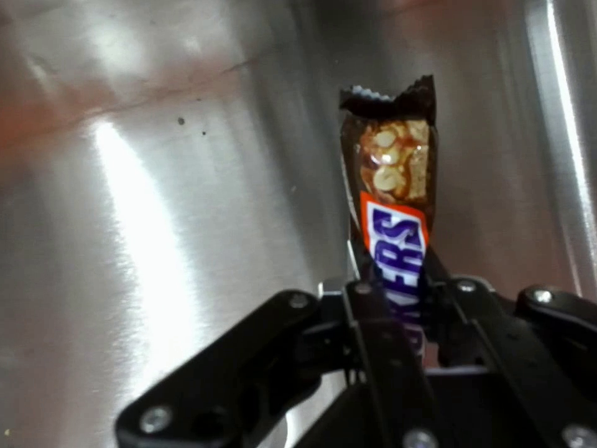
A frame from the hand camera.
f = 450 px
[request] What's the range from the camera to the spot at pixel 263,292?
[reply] Roughly 7.9 inches
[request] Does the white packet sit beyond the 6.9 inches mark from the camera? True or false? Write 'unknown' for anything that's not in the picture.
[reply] unknown
